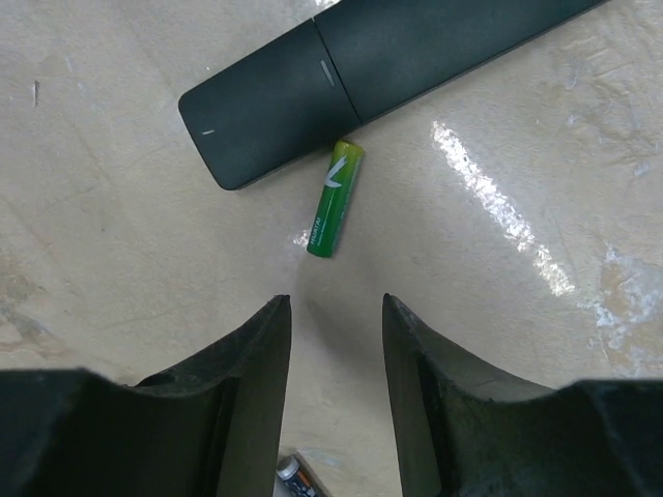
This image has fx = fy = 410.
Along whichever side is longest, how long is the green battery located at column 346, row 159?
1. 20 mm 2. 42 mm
2. 42 mm
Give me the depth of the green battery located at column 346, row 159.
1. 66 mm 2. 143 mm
2. 143 mm
